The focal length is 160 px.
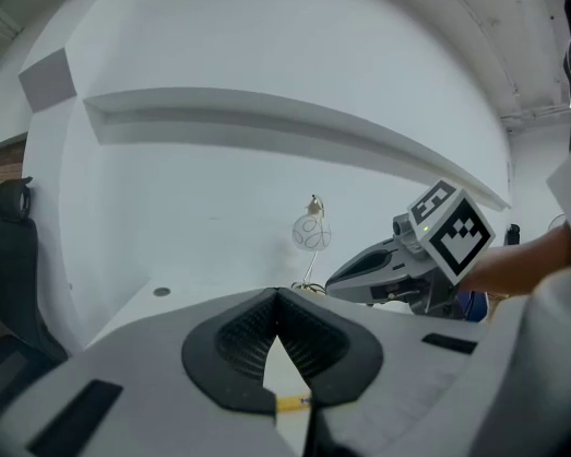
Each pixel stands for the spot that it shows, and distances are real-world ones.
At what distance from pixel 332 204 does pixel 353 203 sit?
11.5 centimetres

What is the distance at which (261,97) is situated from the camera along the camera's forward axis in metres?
0.440

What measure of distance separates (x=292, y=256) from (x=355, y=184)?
0.450 metres

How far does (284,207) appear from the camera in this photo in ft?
2.215

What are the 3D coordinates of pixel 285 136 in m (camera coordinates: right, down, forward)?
(0.003, -0.378, 0.611)

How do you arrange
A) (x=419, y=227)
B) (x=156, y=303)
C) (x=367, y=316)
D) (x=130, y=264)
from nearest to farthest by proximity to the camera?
(x=367, y=316)
(x=419, y=227)
(x=156, y=303)
(x=130, y=264)

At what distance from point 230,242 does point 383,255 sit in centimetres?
56.8

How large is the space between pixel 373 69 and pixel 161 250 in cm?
120.7

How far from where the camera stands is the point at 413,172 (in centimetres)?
83.0

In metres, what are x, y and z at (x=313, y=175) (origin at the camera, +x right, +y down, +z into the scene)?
(0.124, -0.226, 0.677)

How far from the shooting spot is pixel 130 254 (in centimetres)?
54.5

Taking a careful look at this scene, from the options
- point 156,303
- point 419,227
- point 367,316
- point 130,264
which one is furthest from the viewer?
point 130,264

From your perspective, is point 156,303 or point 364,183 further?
point 364,183

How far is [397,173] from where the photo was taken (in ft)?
2.613

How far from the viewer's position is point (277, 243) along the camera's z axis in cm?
70.1

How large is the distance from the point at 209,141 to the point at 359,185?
0.700 m

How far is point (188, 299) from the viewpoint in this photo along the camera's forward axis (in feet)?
1.750

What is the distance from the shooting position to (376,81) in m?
0.493

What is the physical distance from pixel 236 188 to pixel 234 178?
0.040m

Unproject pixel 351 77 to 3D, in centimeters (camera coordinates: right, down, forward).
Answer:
(26.8, -57.9, 46.6)

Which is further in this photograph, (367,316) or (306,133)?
(306,133)

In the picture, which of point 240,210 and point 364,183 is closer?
point 240,210

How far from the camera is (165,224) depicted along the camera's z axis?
1.861ft
